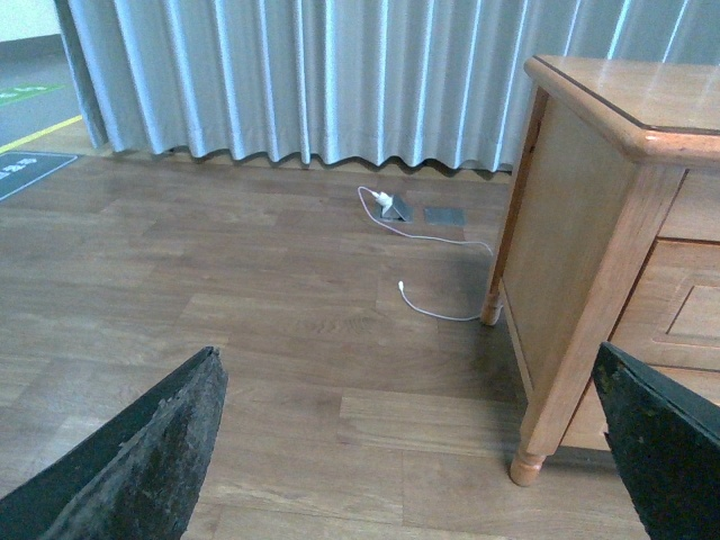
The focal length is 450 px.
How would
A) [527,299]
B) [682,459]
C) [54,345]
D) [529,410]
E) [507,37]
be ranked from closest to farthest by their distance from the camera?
[682,459] < [529,410] < [527,299] < [54,345] < [507,37]

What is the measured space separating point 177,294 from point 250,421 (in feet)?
1.476

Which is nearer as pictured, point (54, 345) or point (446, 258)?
point (54, 345)

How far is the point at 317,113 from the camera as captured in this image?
68.29 inches

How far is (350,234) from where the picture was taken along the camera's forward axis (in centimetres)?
136.0

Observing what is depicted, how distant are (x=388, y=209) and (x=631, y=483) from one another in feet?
4.768

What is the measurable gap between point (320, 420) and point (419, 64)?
135.7 cm

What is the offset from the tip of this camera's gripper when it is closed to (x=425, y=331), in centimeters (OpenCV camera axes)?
(13.5, 10.3, 88.0)

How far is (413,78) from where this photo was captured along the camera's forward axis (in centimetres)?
167.1

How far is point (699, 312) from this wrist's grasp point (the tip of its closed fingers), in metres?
0.484

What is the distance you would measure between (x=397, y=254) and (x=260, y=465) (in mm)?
720

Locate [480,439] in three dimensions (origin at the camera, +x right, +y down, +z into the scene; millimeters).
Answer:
(202, 272, 742)

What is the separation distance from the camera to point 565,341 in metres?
0.500

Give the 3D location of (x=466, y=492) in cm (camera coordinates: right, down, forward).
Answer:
(15.9, 32.1, 66.2)

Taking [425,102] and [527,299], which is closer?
[527,299]

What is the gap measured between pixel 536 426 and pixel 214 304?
749mm

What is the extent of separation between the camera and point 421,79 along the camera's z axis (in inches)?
64.94

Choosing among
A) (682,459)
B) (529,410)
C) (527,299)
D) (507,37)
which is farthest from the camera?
(507,37)

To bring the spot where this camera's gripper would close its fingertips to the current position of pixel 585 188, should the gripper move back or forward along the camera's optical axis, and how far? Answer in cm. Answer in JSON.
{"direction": "forward", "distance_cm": 38.4}

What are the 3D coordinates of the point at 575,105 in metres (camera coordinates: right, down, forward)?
(0.234, -0.185, 0.483)

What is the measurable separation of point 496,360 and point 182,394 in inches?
35.18

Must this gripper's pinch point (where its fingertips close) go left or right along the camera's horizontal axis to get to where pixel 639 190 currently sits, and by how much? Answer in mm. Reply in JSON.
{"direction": "right", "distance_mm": 229}

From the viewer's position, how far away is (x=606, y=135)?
0.398m

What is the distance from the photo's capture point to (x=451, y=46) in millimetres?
1635

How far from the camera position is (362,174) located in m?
1.799

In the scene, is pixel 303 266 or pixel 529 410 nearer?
pixel 529 410

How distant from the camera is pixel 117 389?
826 millimetres
